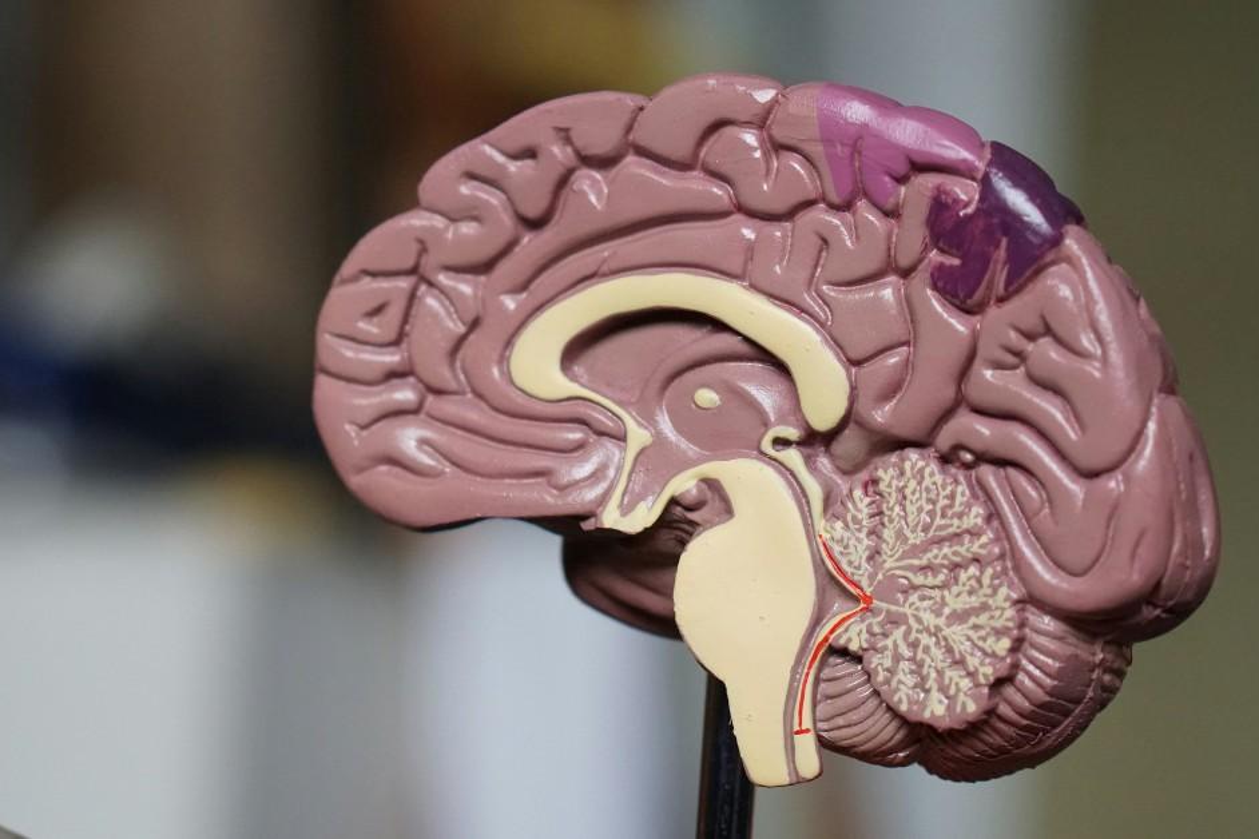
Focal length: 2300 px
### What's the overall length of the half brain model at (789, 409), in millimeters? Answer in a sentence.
The span of the half brain model at (789, 409) along its longest direction is 148 mm.

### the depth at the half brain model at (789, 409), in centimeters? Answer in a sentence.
From where the picture was taken, the half brain model at (789, 409) is about 38.2 cm away.

